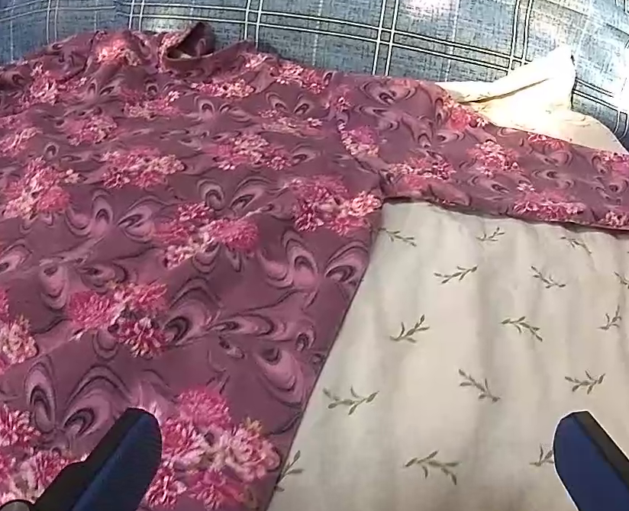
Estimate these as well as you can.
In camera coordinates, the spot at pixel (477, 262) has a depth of 27.3 centimetres.
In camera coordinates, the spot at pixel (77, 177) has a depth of 29.5 centimetres.
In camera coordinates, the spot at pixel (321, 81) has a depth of 46.1 centimetres.
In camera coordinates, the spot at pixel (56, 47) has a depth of 45.7 centimetres.
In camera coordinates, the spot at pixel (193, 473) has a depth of 17.0 centimetres.
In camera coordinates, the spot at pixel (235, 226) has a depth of 25.6 centimetres.
